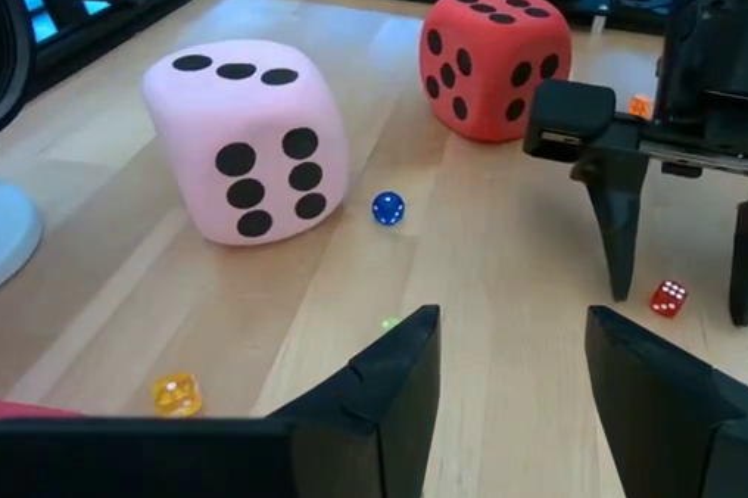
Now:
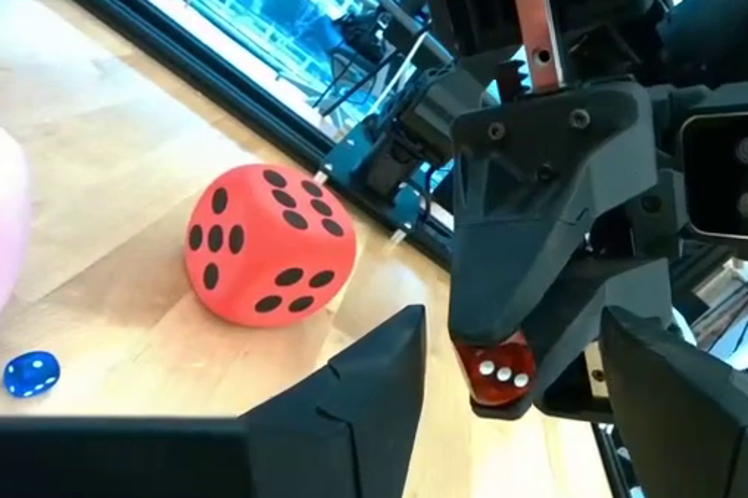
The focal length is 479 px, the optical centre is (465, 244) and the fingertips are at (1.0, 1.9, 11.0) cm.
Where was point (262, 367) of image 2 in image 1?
[536, 164]
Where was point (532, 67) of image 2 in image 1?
out of view
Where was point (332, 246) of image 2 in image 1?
[544, 28]
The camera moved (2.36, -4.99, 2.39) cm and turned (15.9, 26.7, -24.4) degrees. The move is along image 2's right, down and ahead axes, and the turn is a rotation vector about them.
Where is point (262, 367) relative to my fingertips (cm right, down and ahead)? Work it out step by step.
Same point in image 1: (536, 164)
Lens distortion: small
Without the rotation = (536, 164) rotated by (-15.9, -26.7, 24.4) degrees = (312, 284)
Disparity in y = 284 − 367 = -83 px
Pixels from centre = 284 − 244 = 40 px
Depth = (focal length × move down − pixels from centre × move ahead) ÷ disparity = (479 × (-4.99) − 40 × 2.39) ÷ (-83) = (-2390.21 − 95.6) ÷ (-83) = -2485.81 ÷ (-83) = 29.9 cm
Right of the camera = (x − centre x) × depth ÷ focal length = (262 − 465) × 29.9 ÷ 479 = -12.7 cm
Down from the camera = (y − centre y) × depth ÷ focal length = (367 − 244) × 29.9 ÷ 479 = 7.7 cm
From the fingertips = (right, down, depth) − fingertips = (-12.7, 7.7, 29.9) − (1.0, 1.9, 11.0) = (-13.7, 5.8, 18.9) cm
Would closing now pinch that exact spot? no
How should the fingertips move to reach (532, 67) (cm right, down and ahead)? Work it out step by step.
Same point in image 1: out of view, so can't triangulate
Depth ≈ 13.7 cm
Right of the camera = (x − centre x) × depth ÷ focal length = (532 − 465) × 13.7 ÷ 479 = 1.9 cm
Down from the camera = (y − centre y) × depth ÷ focal length = (67 − 244) × 13.7 ÷ 479 = -5.1 cm
From the fingertips = (right, down, depth) − fingertips = (1.9, -5.1, 13.7) − (1.0, 1.9, 11.0) = (0.9, -7.0, 2.7) cm
Would closing now pinch that exact spot? no
